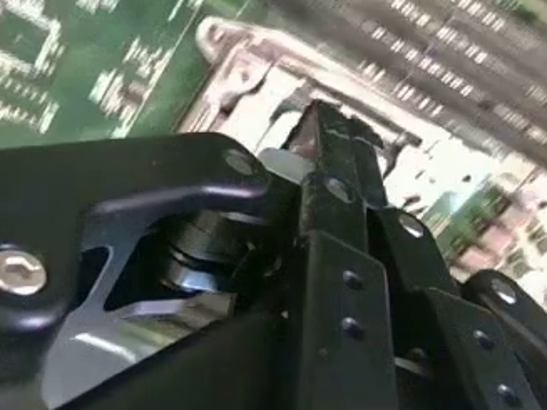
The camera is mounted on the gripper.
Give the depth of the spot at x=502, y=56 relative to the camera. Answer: 19.1cm
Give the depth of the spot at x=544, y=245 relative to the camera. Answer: 23.0cm
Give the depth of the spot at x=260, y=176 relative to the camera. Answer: 11.2cm
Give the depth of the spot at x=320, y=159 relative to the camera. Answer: 13.2cm
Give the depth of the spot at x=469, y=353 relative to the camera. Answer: 8.6cm
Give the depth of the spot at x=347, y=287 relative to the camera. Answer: 9.0cm
